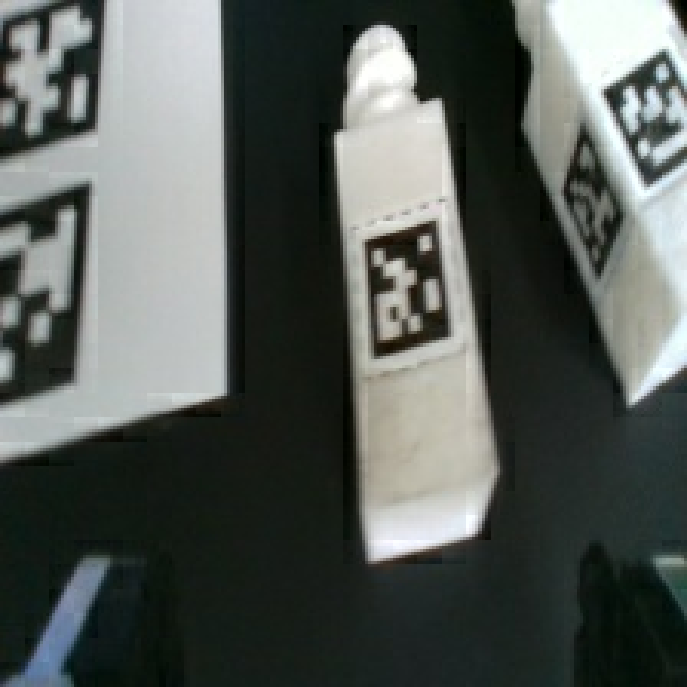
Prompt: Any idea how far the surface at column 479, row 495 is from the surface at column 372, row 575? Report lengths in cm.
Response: 3.6 centimeters.

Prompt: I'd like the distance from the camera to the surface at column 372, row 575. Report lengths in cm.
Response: 13.6 centimeters.

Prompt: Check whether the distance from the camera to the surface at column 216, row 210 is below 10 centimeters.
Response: No.

